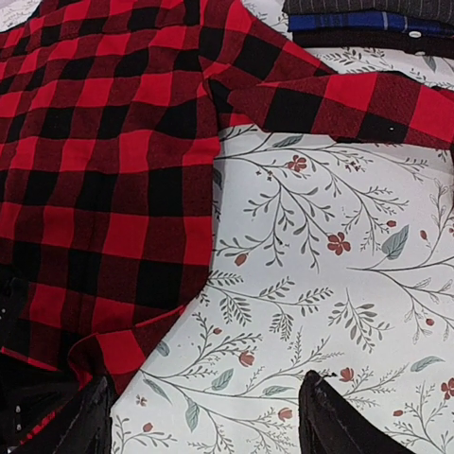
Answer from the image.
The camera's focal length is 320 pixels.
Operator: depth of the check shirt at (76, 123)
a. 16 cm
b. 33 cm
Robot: b
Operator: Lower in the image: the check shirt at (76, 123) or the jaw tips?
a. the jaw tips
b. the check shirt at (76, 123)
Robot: a
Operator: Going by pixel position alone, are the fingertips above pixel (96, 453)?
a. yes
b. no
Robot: a
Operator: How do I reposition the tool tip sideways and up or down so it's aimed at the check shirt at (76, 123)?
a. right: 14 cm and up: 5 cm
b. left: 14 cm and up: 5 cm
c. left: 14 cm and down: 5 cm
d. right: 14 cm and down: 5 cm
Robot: b
